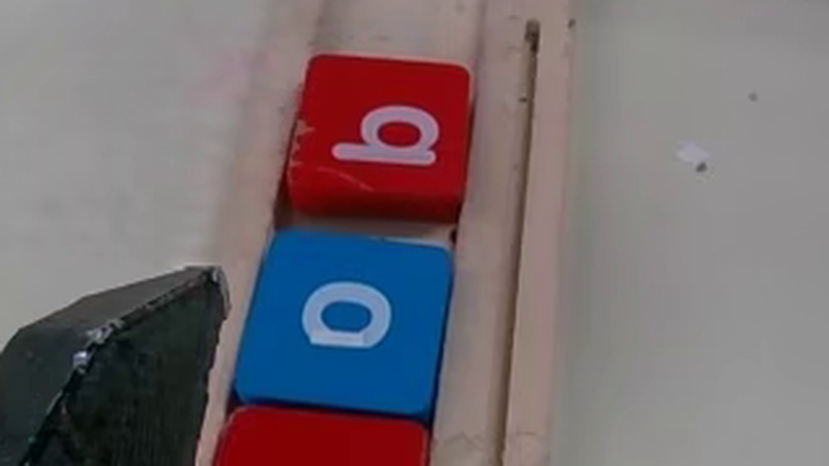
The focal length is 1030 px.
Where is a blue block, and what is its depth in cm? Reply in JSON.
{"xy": [345, 329], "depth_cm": 16.3}
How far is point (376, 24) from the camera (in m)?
0.208
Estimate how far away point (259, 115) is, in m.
0.192
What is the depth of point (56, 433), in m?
0.067
